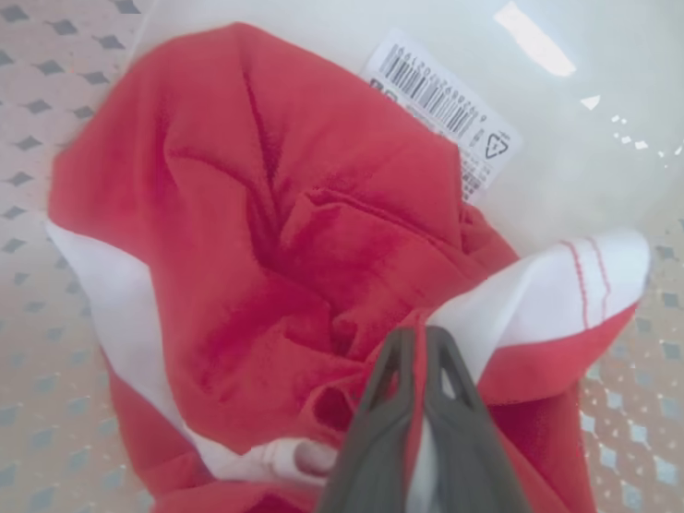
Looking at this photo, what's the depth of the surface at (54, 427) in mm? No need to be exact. 186 millimeters.
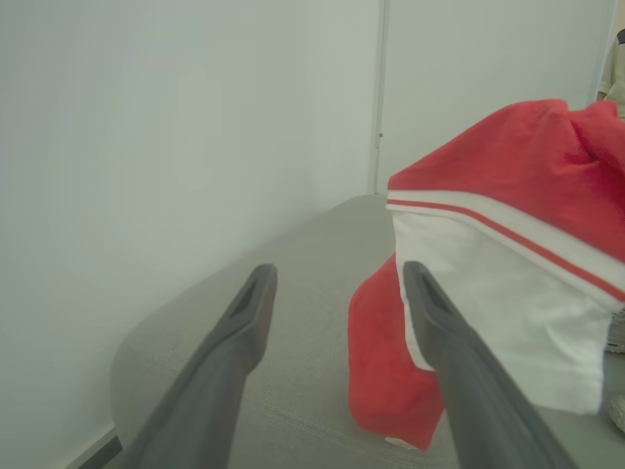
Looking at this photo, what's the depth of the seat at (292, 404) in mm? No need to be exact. 361 millimeters.
